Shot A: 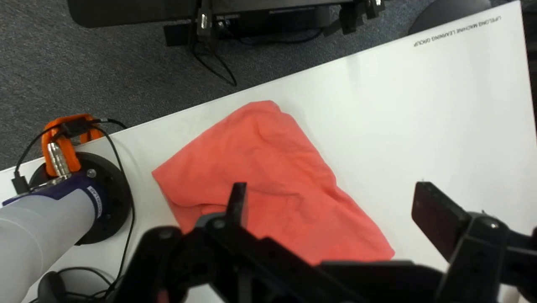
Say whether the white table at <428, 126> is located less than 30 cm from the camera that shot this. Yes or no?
no
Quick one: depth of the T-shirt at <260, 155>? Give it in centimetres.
roughly 51.0 cm
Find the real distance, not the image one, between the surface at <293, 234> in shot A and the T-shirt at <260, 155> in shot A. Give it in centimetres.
roughly 16.2 cm
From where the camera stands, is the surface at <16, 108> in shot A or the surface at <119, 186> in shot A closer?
the surface at <119, 186> in shot A
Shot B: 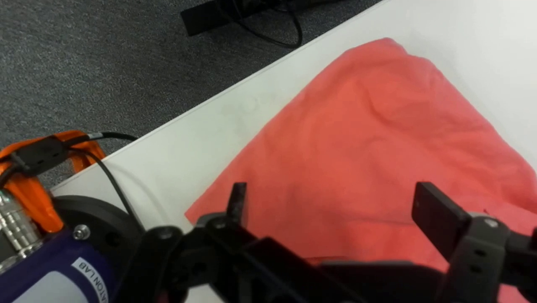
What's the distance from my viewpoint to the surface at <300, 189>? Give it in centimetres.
roughly 26.8 cm
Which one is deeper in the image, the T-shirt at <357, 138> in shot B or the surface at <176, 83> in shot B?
the surface at <176, 83> in shot B
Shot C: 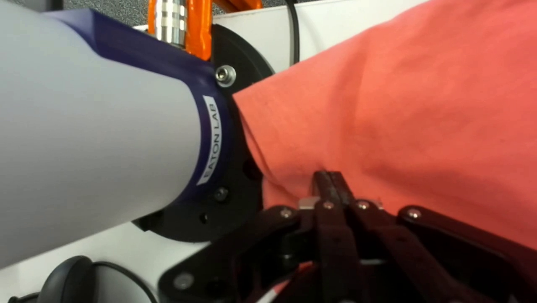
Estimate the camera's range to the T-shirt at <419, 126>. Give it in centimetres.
roughly 17.2 cm
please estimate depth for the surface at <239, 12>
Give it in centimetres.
roughly 21.1 cm
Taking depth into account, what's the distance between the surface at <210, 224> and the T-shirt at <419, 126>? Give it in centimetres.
roughly 14.8 cm
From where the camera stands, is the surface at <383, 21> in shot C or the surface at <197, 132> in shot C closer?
the surface at <197, 132> in shot C
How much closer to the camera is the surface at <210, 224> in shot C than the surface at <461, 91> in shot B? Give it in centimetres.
4.9 cm
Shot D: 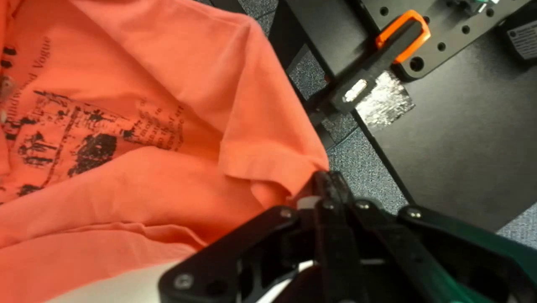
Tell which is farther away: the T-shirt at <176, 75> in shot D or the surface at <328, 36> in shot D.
the surface at <328, 36> in shot D
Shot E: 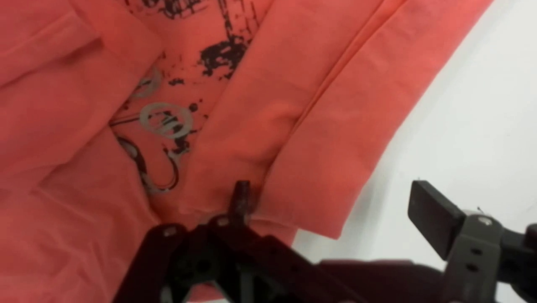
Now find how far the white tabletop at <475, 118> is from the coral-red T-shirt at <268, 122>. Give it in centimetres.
roughly 12.0 cm
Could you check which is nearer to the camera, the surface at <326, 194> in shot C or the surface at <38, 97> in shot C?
the surface at <38, 97> in shot C
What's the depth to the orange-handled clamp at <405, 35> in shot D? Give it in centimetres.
roughly 24.1 cm
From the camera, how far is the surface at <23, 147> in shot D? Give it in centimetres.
roughly 22.4 cm
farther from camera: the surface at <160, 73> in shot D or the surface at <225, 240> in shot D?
the surface at <160, 73> in shot D
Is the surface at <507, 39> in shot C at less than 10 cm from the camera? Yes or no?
no
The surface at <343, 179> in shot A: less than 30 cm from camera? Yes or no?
no
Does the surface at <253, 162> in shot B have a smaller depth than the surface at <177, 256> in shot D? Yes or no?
no
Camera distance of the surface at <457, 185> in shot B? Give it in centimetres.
roughly 26.3 cm
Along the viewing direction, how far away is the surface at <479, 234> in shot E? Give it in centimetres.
roughly 10.5 cm
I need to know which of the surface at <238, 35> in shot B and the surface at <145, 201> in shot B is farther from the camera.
the surface at <238, 35> in shot B
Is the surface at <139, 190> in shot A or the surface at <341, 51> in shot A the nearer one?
the surface at <139, 190> in shot A
